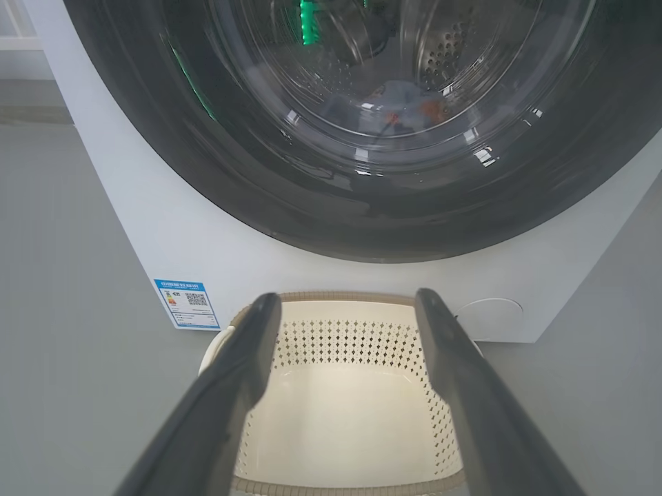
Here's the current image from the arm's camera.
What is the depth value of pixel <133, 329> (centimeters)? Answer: 54.6 centimeters
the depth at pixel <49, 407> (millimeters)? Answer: 459 millimeters
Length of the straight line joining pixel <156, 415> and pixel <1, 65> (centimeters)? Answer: 117.0 centimeters
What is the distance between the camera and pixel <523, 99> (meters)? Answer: 0.276 meters
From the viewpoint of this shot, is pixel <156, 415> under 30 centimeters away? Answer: no
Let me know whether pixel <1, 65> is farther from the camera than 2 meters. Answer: no
